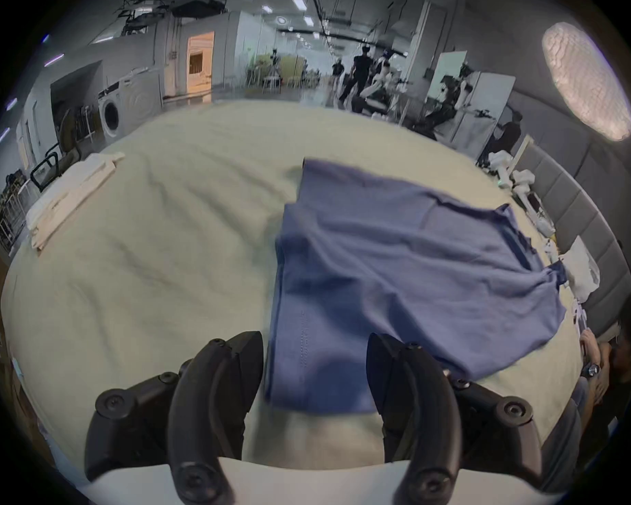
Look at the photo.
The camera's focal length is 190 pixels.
From where the picture was taken, the surface at (268,275) is about 0.153 meters away.
Depth-wise, of the surface at (263,95) and the surface at (221,311), the nearer is the surface at (221,311).
The surface at (194,130) appears at a camera distance of 0.359 meters.
The image puts the surface at (404,106) at a depth of 2.928 meters.
From the lens, the surface at (263,294) is about 0.142 meters away.
The distance from the camera to the surface at (447,150) comes out to 0.716 meters.
distance from the surface at (194,130) to the surface at (447,150) is roughly 1.025 meters
